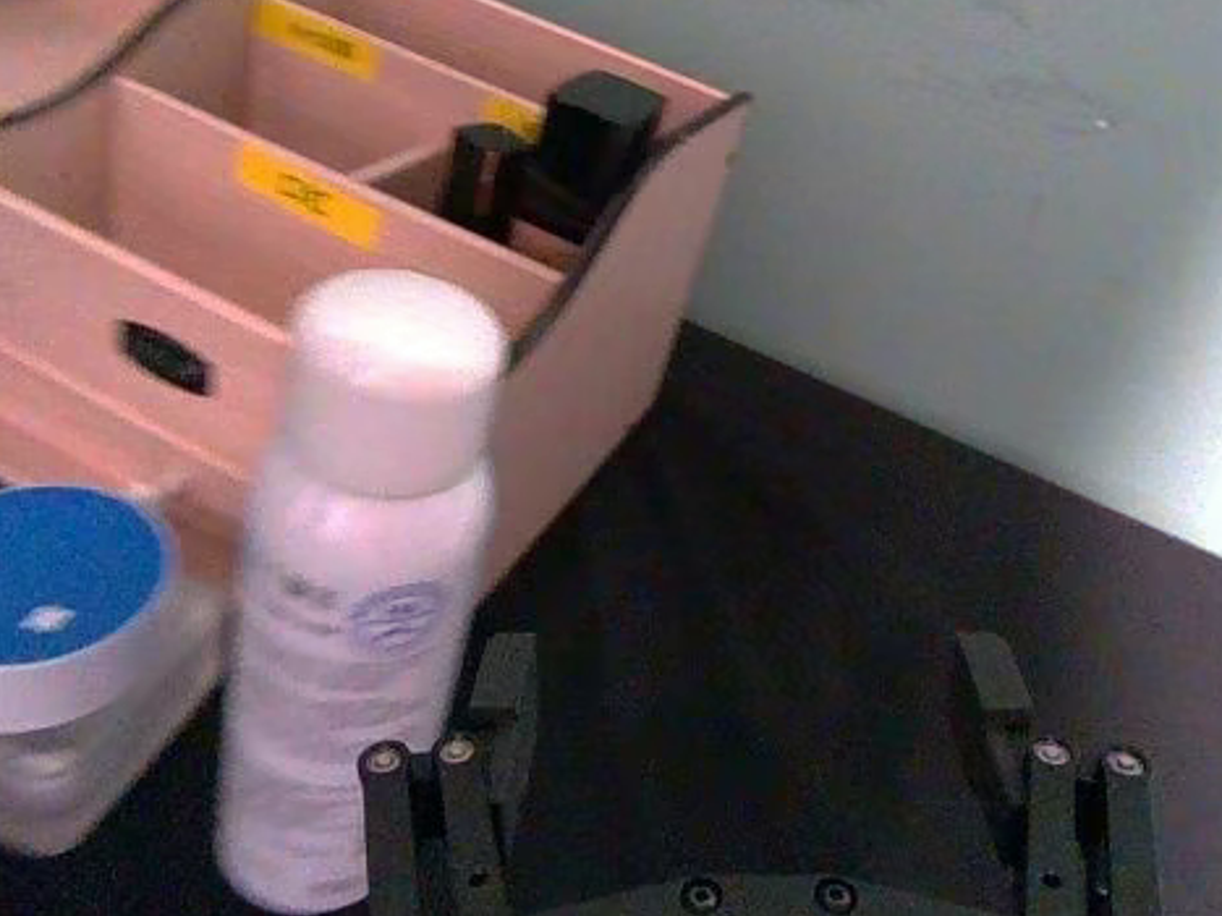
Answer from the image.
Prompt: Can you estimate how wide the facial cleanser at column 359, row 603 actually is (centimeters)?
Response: 4.3 cm

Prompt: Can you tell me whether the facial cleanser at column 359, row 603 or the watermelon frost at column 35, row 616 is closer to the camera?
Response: the facial cleanser

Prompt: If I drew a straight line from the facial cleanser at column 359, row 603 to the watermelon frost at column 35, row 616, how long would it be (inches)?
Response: 3.3 in

